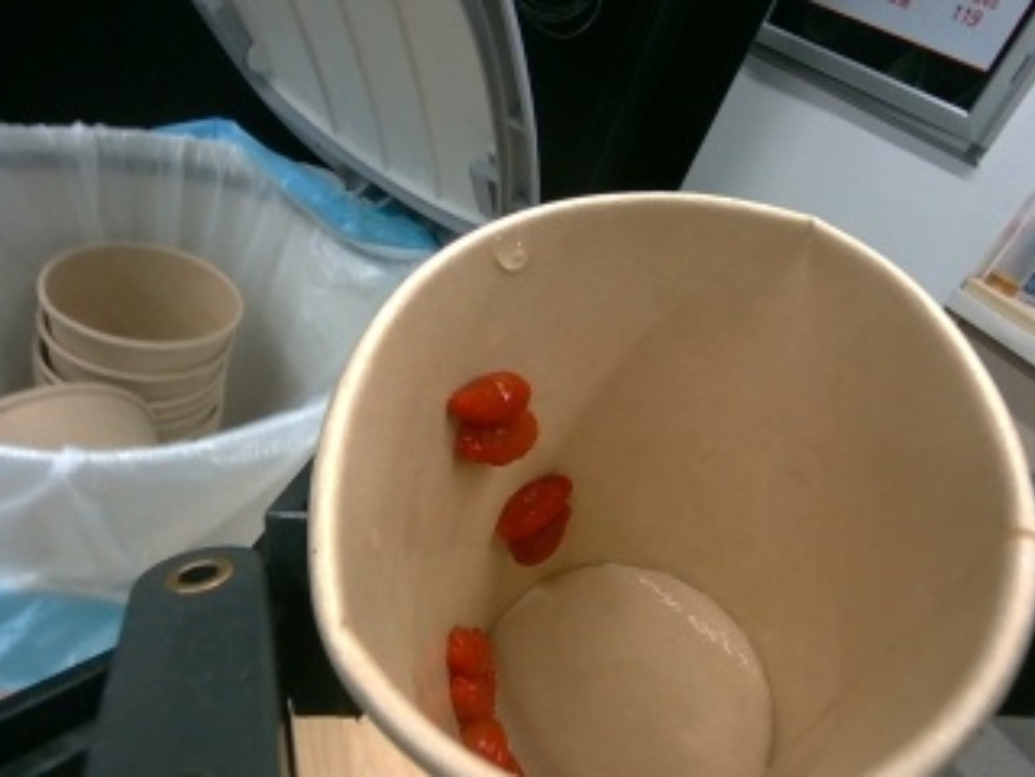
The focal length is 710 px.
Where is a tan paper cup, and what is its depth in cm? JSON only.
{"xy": [771, 623], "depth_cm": 13.9}
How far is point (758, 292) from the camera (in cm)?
10.8
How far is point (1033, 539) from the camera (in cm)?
6.9
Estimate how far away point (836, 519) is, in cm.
10.9
